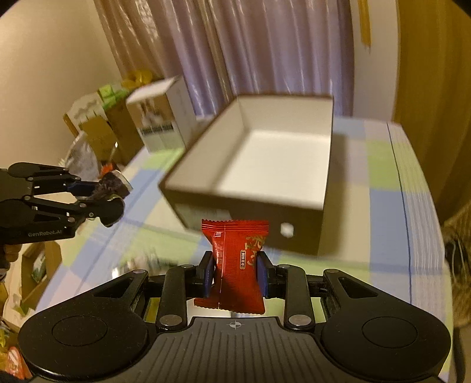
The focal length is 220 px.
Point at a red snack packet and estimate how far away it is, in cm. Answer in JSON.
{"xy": [235, 265], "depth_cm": 12.7}
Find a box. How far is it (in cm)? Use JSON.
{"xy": [294, 203], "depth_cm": 24.0}
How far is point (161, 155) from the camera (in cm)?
59.8
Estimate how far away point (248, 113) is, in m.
0.532
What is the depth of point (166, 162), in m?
0.566
